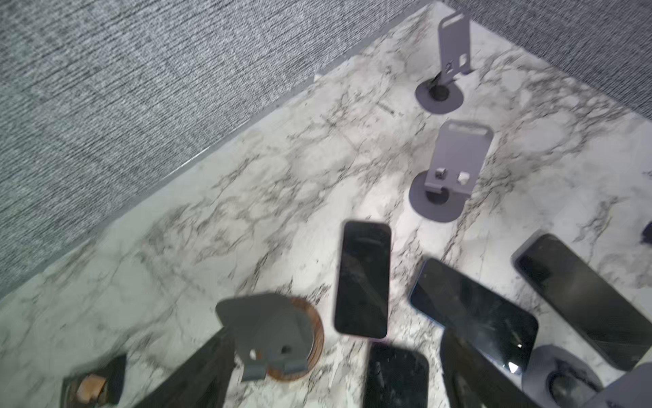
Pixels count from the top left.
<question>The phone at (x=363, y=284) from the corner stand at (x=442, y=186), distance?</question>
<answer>15.9 cm</answer>
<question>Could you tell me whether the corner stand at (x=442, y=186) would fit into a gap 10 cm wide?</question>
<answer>yep</answer>
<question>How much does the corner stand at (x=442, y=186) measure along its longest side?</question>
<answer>13.4 cm</answer>
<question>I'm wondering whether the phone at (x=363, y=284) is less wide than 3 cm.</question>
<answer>nope</answer>
